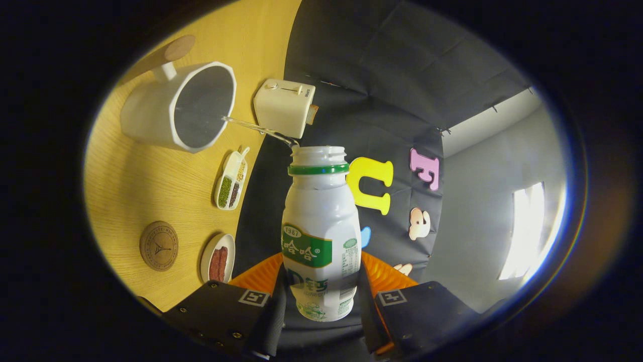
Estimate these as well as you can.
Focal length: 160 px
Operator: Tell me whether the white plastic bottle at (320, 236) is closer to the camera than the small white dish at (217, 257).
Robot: Yep
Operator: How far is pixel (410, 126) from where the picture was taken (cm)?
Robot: The depth is 115.6cm.
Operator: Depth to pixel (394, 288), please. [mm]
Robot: I'd say 76mm.
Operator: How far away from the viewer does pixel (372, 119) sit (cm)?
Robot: About 108.3cm.
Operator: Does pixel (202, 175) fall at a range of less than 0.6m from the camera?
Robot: Yep
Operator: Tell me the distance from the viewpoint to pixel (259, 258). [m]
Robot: 0.696m.
